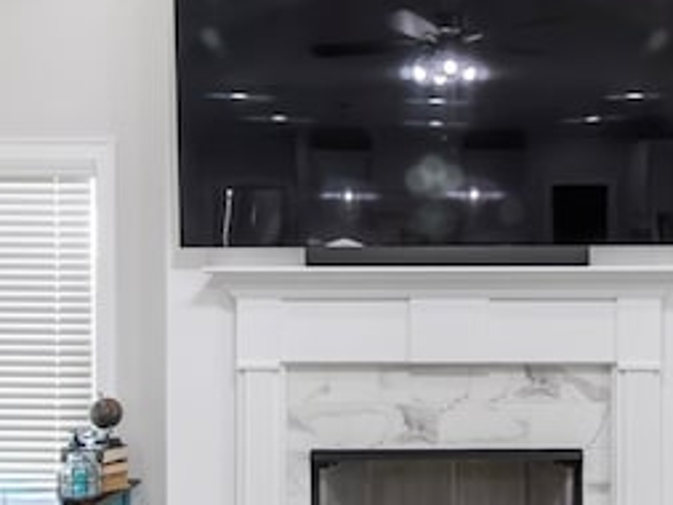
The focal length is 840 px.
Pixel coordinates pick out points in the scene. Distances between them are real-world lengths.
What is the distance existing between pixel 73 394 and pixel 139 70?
1.40 metres

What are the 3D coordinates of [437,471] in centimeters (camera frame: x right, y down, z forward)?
(36, 77, 286)

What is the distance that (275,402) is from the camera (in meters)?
2.83

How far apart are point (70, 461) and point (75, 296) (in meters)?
0.76

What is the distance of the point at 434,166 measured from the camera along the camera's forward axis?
2773 mm

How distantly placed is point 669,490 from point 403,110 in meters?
1.55

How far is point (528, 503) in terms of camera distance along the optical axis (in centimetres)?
281

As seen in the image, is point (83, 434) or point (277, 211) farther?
point (83, 434)

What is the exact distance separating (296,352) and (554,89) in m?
1.22

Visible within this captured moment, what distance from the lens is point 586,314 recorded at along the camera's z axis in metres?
2.70

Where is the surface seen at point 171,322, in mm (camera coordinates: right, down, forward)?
(-546, 247, 2936)

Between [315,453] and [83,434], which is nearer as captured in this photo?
[315,453]

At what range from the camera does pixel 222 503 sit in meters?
2.85

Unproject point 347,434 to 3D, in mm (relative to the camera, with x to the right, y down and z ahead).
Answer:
(44, 620, 2815)

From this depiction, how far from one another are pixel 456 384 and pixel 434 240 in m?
0.49

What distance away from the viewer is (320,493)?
282cm

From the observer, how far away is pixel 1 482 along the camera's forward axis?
372 centimetres

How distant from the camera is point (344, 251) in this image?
279 cm

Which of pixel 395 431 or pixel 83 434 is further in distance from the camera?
pixel 83 434

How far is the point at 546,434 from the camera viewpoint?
8.90ft

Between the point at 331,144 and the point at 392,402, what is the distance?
89 centimetres
